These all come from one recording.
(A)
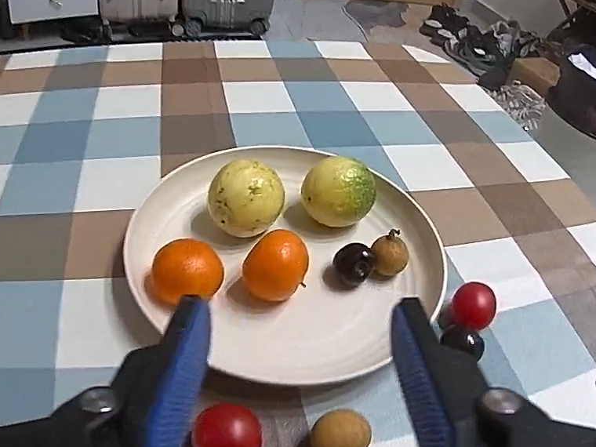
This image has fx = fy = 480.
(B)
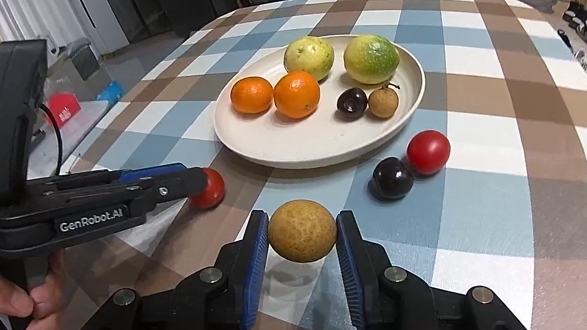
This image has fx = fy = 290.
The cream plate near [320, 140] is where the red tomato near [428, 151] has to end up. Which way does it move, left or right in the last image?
left
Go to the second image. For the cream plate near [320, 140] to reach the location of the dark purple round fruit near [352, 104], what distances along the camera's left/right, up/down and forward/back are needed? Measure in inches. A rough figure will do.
right 1, up 1 and back 0
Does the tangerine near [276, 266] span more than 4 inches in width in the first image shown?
no
